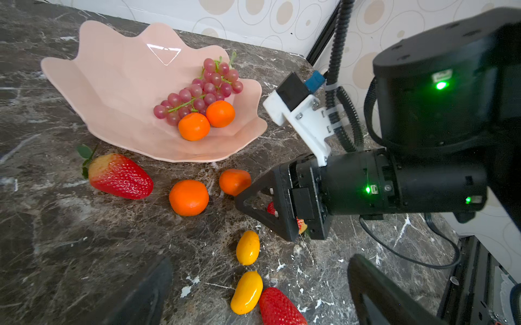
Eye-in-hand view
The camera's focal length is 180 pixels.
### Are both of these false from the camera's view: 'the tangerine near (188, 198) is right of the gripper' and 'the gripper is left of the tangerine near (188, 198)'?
yes

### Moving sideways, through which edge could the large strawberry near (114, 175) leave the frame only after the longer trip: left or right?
right

